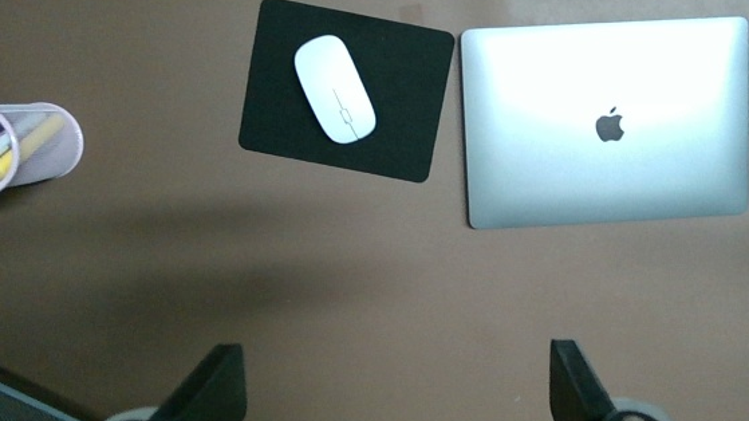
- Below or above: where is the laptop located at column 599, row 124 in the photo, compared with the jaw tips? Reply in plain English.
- The laptop located at column 599, row 124 appears above the jaw tips in the photo.
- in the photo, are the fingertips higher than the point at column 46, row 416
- Yes.
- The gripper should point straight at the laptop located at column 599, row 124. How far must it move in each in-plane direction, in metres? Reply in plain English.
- Roughly 0.186 meters to the right and 0.063 meters up.
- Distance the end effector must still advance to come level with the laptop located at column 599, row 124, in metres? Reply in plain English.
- Around 0.392 meters forward.
